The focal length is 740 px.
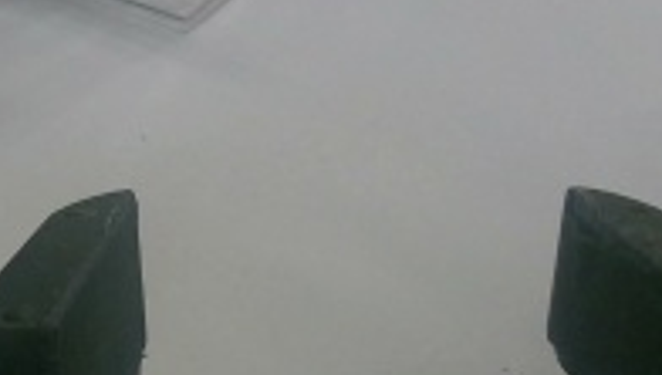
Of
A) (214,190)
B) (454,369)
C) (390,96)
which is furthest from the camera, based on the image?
(390,96)

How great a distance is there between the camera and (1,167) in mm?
271

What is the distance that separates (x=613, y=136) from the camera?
270 mm

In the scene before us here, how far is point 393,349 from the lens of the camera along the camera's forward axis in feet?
0.70

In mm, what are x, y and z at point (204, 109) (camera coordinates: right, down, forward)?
(-50, -30, 290)

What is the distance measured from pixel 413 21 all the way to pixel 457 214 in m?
0.11

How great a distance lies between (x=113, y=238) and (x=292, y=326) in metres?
0.14

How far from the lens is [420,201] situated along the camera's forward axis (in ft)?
0.83

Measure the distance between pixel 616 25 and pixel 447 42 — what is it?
0.07 metres

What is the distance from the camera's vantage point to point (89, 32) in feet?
1.08

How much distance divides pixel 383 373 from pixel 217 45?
172 mm

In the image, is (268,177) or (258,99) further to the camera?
(258,99)

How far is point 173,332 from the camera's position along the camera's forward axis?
0.22m

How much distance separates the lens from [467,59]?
306 millimetres

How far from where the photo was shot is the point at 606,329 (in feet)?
0.30

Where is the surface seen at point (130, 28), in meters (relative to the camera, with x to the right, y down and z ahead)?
(-0.090, -0.071, 0.331)

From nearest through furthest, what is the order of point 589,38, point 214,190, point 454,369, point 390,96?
point 454,369 → point 214,190 → point 390,96 → point 589,38

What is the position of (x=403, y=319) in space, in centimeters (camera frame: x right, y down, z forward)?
(2.2, 4.0, 21.9)

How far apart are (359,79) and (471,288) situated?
0.357 feet

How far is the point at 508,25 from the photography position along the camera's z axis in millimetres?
320

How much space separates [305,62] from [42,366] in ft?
0.82

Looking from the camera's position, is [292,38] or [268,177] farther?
[292,38]

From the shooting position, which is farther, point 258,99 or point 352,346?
point 258,99
